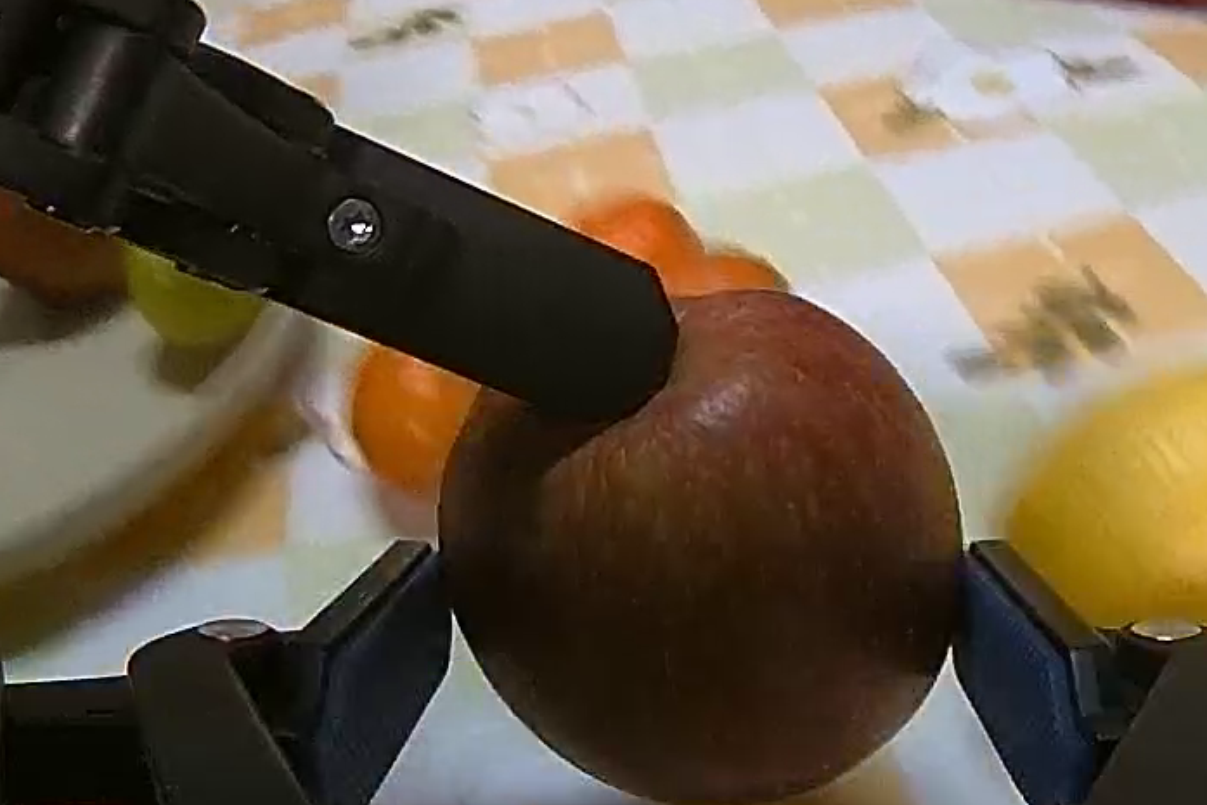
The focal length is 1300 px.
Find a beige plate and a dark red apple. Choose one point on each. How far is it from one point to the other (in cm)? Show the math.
Beige plate: at (63, 426), depth ≈ 32.3 cm
Dark red apple: at (717, 589), depth ≈ 12.0 cm
Offset in the image plane ≈ 17.7 cm
Depth offset = 32.3 − 12.0 = 20.3 cm
Straight-line distance = √(offset in the image plane² + depth offset²) = √(17.7² + 20.3²) = 26.9 cm
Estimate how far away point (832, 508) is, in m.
0.123
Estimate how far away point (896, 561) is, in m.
0.126
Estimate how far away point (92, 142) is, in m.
0.093
